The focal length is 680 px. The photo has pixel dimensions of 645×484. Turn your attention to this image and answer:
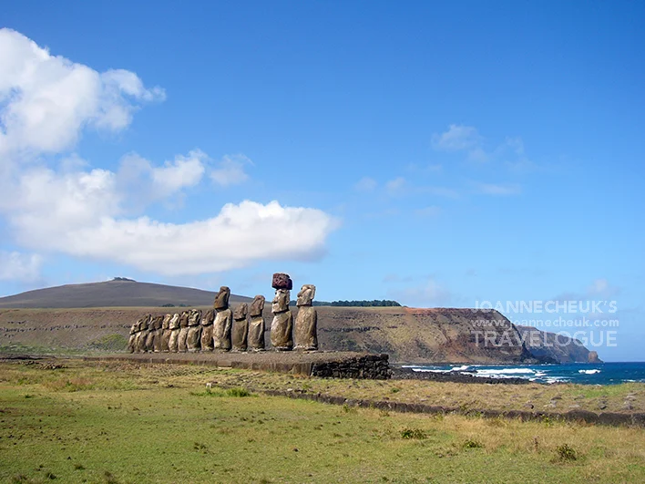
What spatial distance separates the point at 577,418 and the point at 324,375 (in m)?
12.3

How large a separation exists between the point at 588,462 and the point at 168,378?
1819 cm

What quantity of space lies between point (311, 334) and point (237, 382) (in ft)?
19.4

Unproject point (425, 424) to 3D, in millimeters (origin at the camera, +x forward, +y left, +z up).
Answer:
(12756, -1941, -3425)

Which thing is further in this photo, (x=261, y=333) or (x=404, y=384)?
(x=261, y=333)

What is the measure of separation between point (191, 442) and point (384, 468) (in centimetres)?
347

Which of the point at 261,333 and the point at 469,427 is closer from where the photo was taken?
the point at 469,427

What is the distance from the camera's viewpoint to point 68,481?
8.17 meters

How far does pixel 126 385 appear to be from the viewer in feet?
69.6

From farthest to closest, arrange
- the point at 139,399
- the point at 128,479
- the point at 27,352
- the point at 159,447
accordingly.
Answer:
the point at 27,352 → the point at 139,399 → the point at 159,447 → the point at 128,479

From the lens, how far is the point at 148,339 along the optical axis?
47287 millimetres

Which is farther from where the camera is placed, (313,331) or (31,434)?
(313,331)

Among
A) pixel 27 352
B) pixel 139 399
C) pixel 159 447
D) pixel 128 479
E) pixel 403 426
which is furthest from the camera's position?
pixel 27 352

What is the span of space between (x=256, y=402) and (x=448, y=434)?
21.3 feet

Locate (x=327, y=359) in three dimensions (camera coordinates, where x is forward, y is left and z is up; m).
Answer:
(23.56, -0.17, -4.08)

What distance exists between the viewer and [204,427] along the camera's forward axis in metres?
12.5

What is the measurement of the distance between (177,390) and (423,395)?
24.5 feet

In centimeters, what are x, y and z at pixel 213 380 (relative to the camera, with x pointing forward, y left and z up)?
(2284, 366, -466)

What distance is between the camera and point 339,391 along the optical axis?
1789 centimetres

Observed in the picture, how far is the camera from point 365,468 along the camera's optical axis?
912 centimetres

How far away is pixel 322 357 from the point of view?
942 inches

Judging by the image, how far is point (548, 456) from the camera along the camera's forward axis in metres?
9.19

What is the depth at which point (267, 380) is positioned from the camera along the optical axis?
21703 mm
